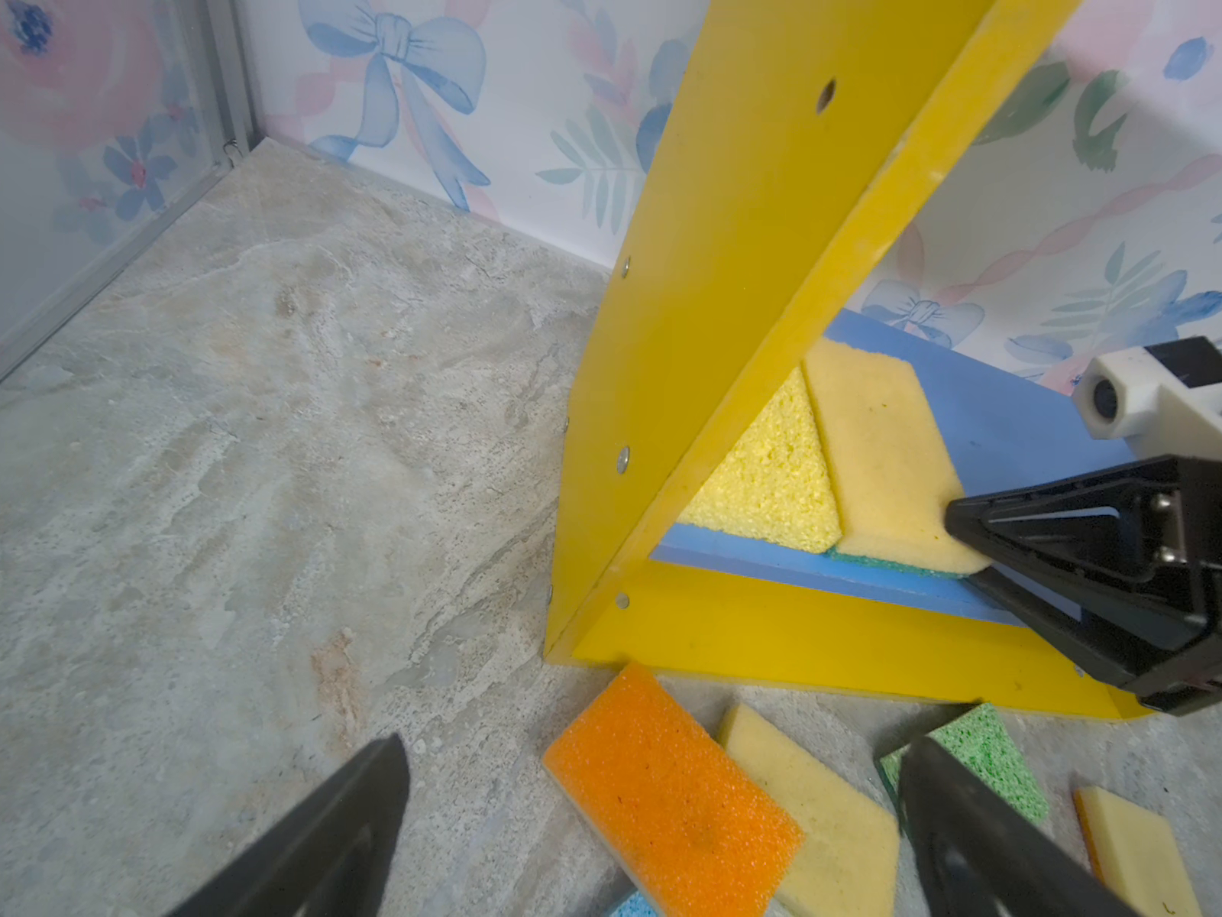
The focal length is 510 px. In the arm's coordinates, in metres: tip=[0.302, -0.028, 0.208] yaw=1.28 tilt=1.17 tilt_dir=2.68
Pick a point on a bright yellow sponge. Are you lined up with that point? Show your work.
Bright yellow sponge: at (764, 468)
Where the gripper would land if it went straight down: (490, 857)
Gap right in the image ≈ 0.067 m
Gap up in the image ≈ 0.114 m
Image right, in the arm's axes = (cos(yaw), sin(yaw)) = (cos(1.28), sin(1.28)) = (0.287, 0.958)
Image up, in the arm's axes = (-sin(yaw), cos(yaw)) = (-0.958, 0.287)
Move = gap right * image right + gap up * image up = 0.067 * (0.287, 0.958) + 0.114 * (-0.958, 0.287) = (-0.090, 0.097) m
New position = tip + move = (0.302, -0.028) + (-0.090, 0.097) = (0.212, 0.069) m
Length of the move = sqrt((-0.090)^2 + 0.097^2) = 0.132 m
Lined up (within 0.02 m)? 0.132 >= 0.02, so no
